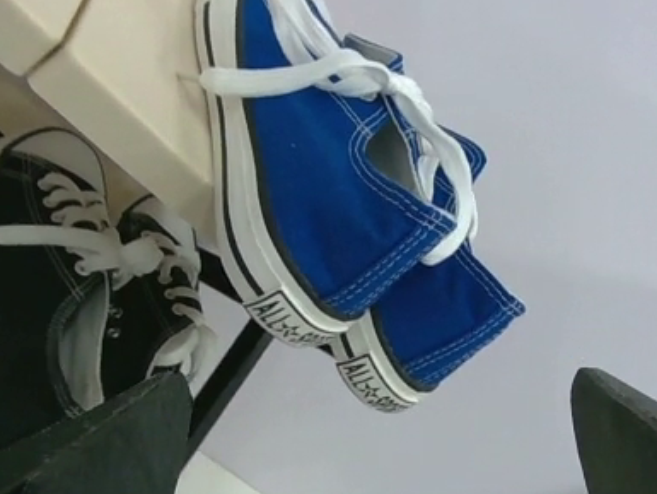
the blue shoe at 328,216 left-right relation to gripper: left
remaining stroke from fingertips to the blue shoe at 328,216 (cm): 9.4
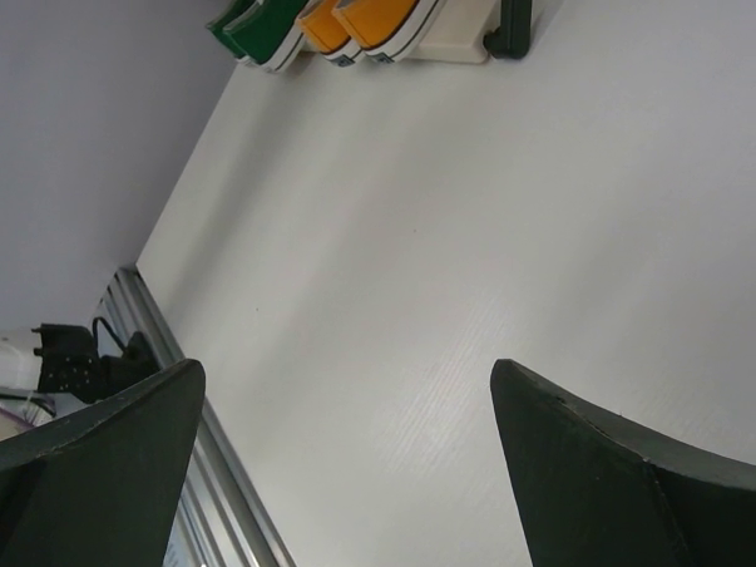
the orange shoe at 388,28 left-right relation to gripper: right
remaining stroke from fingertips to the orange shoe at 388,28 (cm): 39.4
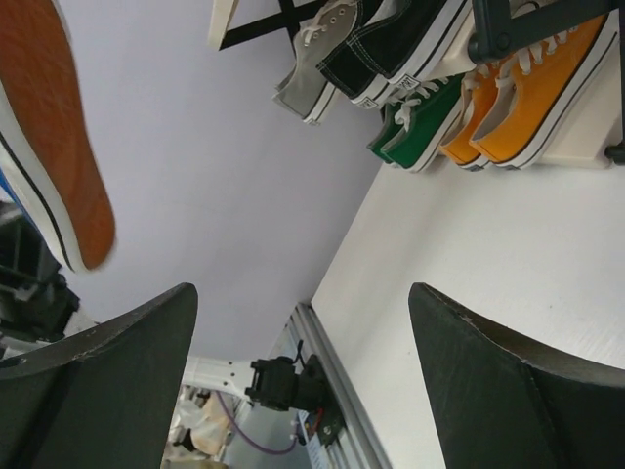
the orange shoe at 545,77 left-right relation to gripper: right
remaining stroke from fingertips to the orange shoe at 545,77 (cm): 33.7
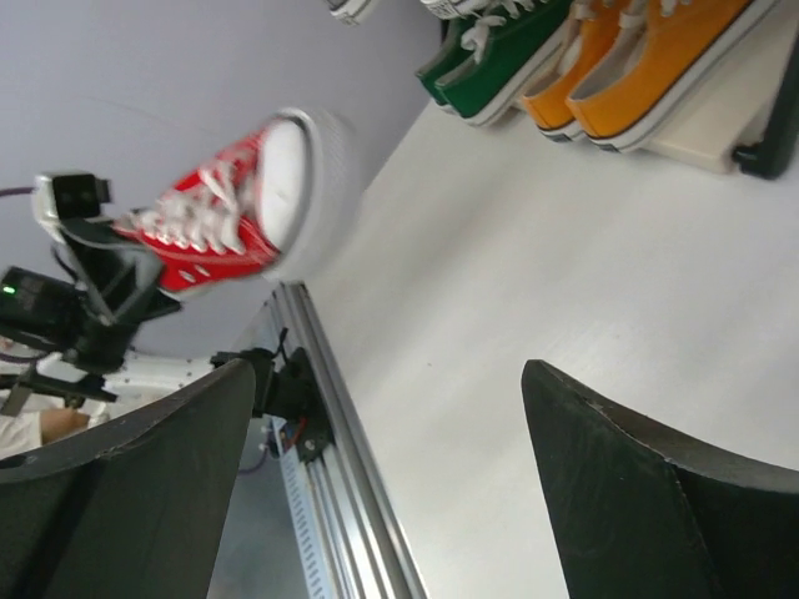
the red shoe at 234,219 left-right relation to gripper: left
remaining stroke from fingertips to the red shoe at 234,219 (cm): 12.1
